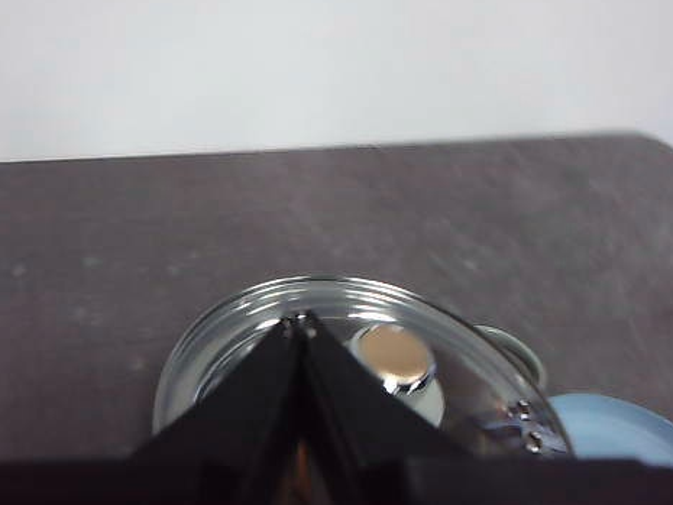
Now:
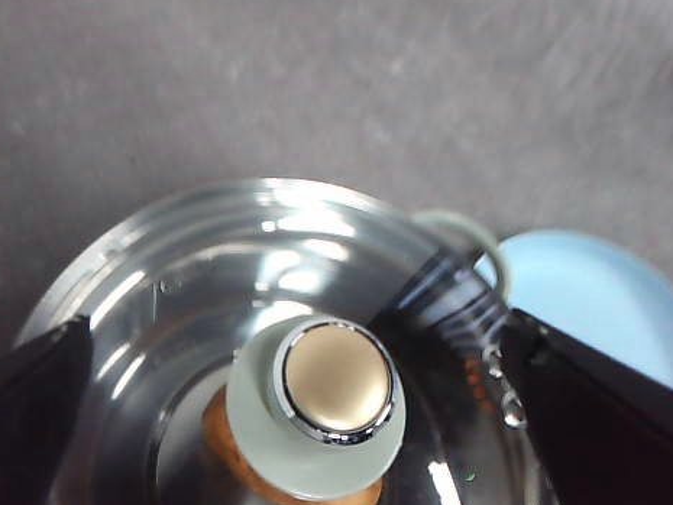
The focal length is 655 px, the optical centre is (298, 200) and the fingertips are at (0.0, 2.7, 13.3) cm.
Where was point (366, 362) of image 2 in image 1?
[414, 349]
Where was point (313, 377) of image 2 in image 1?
[376, 350]
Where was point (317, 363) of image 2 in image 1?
[381, 344]
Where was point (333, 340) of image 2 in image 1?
[391, 334]
